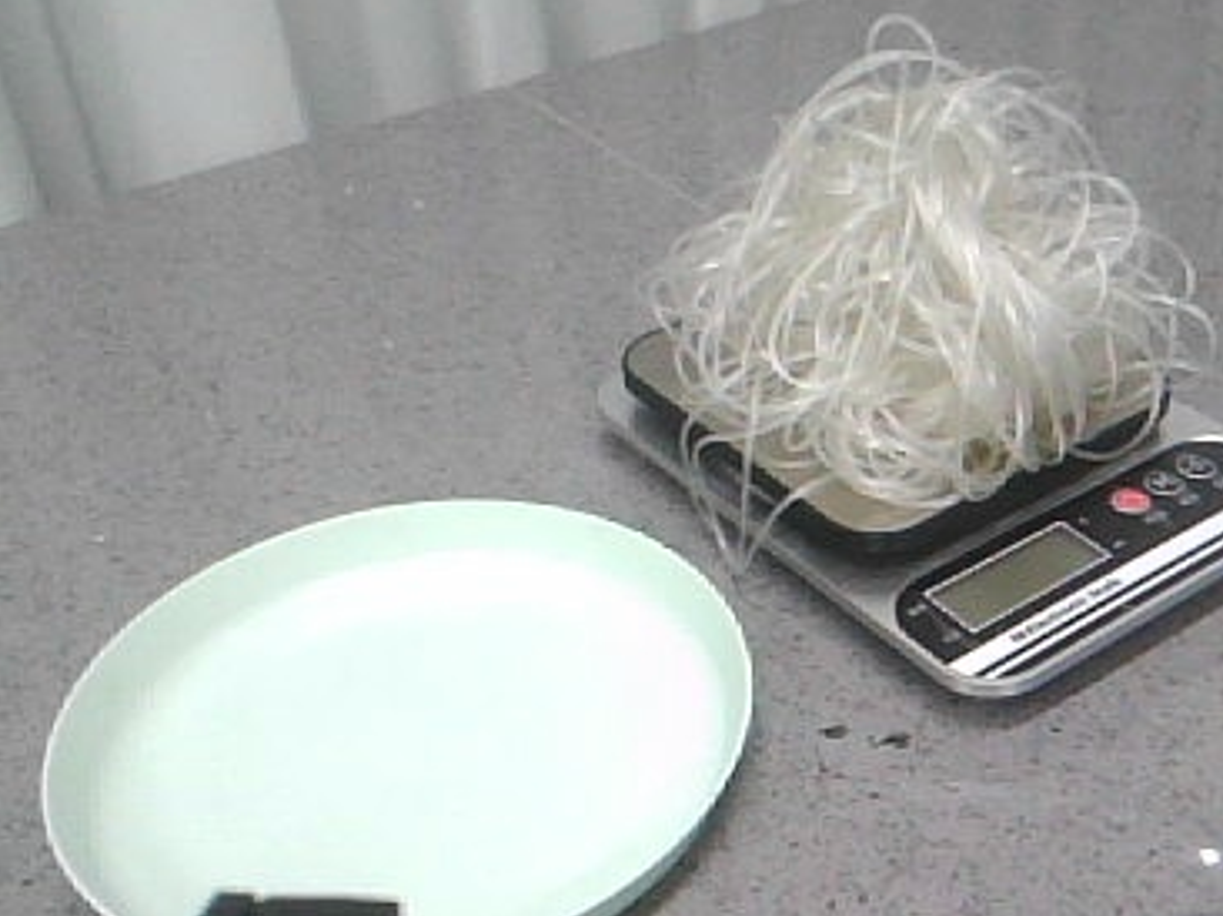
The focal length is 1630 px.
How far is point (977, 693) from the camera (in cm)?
43.5
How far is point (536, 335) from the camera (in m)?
0.627
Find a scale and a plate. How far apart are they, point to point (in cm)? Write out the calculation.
Scale: at (1004, 590), depth: about 46.2 cm
Plate: at (469, 710), depth: about 45.4 cm
Gap in the image plane: about 15.3 cm
Depth gap = 46.2 - 45.4 = 0.8 cm
Straight-line distance = sqrt(gap in the image plane^2 + depth gap^2) = sqrt(15.3^2 + 0.8^2) = 15.3 cm
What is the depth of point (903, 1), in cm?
90.2
